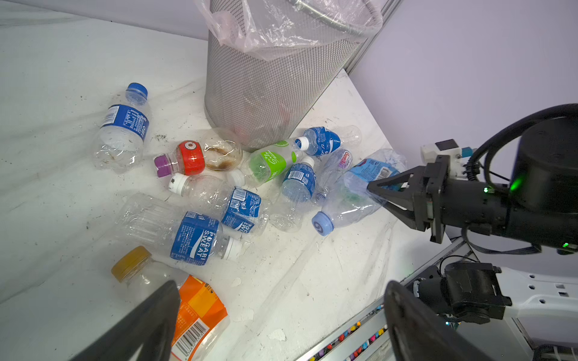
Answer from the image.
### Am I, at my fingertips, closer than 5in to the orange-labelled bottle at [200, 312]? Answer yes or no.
no

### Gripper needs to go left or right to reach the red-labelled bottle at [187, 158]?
left

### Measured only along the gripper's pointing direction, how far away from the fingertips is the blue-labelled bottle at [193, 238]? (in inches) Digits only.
5.9

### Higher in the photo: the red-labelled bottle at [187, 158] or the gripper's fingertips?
the red-labelled bottle at [187, 158]

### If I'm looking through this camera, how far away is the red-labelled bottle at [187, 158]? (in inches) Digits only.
13.0

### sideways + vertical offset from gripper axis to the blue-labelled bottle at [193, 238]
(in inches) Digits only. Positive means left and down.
(+4.6, +4.0)

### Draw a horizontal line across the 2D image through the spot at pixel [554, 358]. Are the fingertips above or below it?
above

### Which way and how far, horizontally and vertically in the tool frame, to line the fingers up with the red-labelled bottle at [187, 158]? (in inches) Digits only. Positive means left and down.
(+6.0, +1.4)

